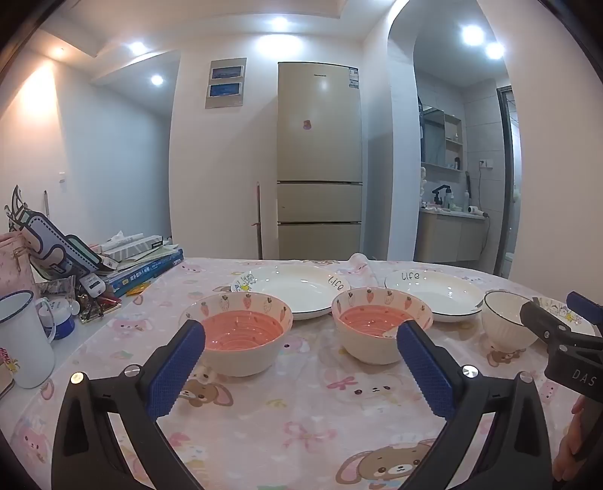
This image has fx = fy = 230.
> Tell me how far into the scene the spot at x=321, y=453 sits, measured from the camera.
approximately 13.1 cm
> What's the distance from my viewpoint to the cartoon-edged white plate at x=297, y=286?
approximately 46.0 cm
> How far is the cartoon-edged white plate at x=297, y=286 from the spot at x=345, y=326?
approximately 24.7 cm
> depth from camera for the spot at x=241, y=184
approximately 172.4 cm
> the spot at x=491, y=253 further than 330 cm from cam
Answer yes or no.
no
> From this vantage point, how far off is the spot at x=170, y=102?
approximately 255.0 cm
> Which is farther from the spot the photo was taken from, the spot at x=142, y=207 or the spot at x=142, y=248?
the spot at x=142, y=207
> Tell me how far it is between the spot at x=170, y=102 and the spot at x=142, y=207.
approximately 167.7 cm
